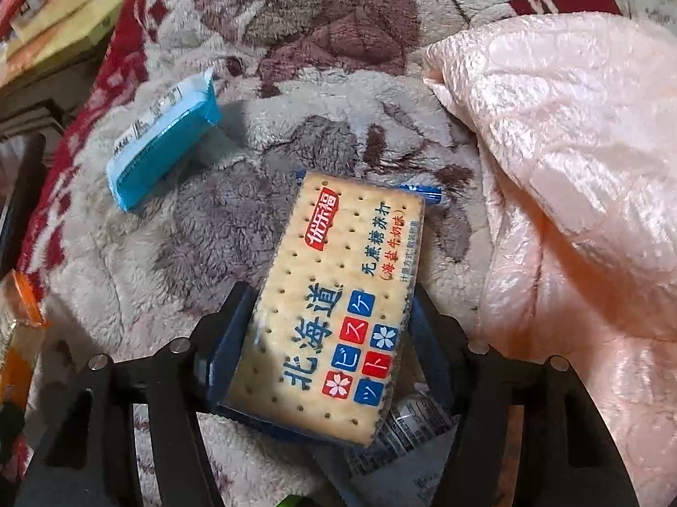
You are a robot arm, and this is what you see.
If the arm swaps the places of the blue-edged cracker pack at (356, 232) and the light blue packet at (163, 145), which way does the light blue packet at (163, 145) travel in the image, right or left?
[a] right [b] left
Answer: a
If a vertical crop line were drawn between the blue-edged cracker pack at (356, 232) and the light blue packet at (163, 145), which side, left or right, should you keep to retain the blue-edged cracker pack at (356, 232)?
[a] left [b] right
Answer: b
